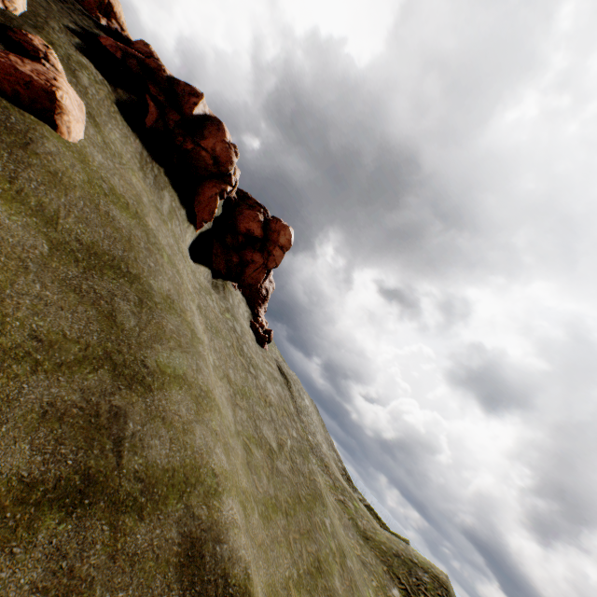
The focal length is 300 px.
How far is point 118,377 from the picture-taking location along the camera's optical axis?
338 inches

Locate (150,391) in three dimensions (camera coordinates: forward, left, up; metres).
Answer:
(9.28, 4.60, -2.89)

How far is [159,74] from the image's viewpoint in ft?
59.9

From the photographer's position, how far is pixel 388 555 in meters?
31.5

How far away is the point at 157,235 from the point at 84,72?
309 inches

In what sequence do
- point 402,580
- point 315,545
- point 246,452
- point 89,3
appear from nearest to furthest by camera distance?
point 246,452 → point 315,545 → point 89,3 → point 402,580

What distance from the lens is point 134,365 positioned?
365 inches

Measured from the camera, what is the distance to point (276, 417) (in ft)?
72.5

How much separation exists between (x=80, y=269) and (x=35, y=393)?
3.89 meters

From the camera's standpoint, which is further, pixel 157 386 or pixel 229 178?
pixel 229 178

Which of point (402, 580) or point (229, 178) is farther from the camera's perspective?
point (402, 580)

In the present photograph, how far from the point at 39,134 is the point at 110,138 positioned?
5.05m

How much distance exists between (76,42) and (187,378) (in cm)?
1691

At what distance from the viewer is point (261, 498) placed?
1465 cm

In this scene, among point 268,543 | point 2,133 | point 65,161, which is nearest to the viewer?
point 2,133

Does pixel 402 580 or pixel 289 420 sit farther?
pixel 402 580

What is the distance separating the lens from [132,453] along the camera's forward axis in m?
7.73

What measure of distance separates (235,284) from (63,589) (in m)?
22.6

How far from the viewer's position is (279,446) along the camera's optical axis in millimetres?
19984

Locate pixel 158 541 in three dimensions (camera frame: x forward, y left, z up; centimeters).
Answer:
(731, 344, -595)

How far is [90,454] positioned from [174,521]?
2967mm

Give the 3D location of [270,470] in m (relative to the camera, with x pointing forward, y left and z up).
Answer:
(17.16, 1.58, -9.89)

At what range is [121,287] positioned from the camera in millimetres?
10195
